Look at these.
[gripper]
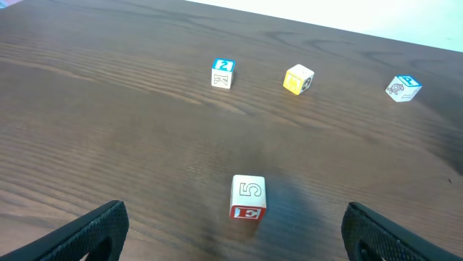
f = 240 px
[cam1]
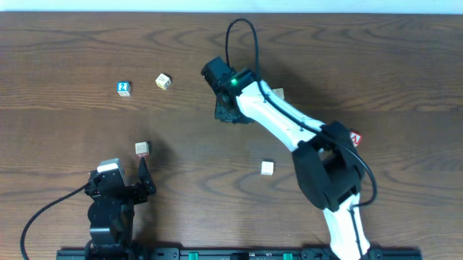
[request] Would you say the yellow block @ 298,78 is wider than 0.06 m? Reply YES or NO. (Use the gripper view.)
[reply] NO
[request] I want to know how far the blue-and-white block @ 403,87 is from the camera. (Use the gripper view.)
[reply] 0.353 m
